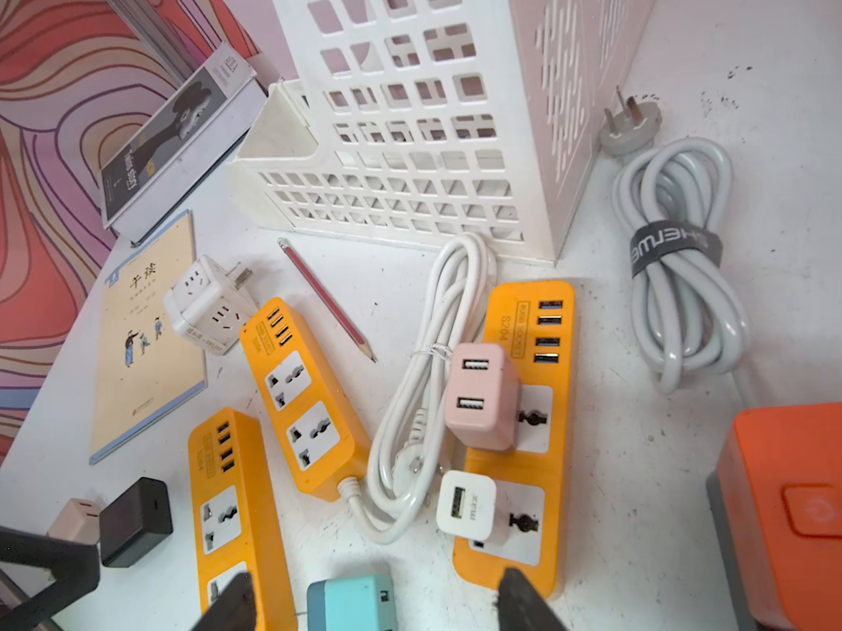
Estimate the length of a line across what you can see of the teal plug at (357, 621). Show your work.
Physical span: about 5.0 cm
Endpoints: (307, 627), (396, 618)
Span in pixels = sqrt((396 - 307)^2 + (627 - 618)^2) = 89 px
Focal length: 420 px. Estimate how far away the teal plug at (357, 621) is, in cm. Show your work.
Depth = focal length * physical span / span in pixels = 420 * 5.0 / 89 = 23.6 cm
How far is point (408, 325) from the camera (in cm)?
32.4
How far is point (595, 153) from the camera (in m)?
0.30
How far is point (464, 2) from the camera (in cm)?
17.0
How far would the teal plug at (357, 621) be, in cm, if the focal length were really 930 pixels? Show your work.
Depth = focal length * physical span / span in pixels = 930 * 5.0 / 89 = 52.2 cm
